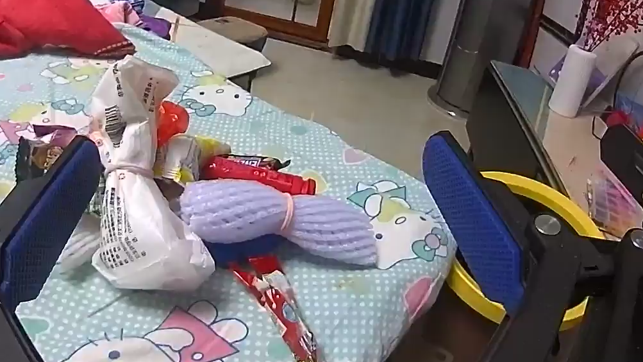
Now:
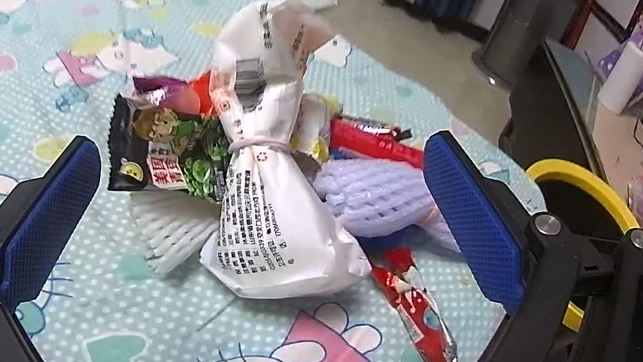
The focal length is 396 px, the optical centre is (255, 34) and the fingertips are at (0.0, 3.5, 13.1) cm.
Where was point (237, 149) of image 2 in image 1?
[107, 174]
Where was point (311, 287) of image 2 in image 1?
[160, 275]
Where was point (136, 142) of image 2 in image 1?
[35, 170]
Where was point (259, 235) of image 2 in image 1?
[120, 233]
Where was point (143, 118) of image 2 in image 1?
[39, 153]
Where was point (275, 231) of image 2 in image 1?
[129, 229]
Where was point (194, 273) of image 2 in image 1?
[91, 276]
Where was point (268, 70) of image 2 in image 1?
[124, 113]
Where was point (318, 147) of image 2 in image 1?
[180, 173]
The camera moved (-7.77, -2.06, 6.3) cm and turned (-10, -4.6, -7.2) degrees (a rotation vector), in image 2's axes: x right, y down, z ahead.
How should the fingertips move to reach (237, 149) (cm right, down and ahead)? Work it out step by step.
In image 1: (107, 174)
Lens distortion: too large to triangulate
Depth: about 19.5 cm
Right of the camera: about -0.9 cm
Down from the camera: about 5.9 cm
Offset = (right, down, depth) - fingertips = (-0.9, 5.9, 19.5) - (0.0, 3.5, 13.1) = (-0.9, 2.4, 6.4) cm
Is that point where the fingertips would close? no
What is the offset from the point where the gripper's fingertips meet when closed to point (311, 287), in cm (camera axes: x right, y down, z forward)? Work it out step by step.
In image 1: (160, 275)
Lens distortion: too large to triangulate
Depth: about 15.2 cm
Right of the camera: about 2.5 cm
Down from the camera: about 11.5 cm
Offset = (right, down, depth) - fingertips = (2.5, 11.5, 15.2) - (0.0, 3.5, 13.1) = (2.5, 8.0, 2.1) cm
Is that point where the fingertips would close? no
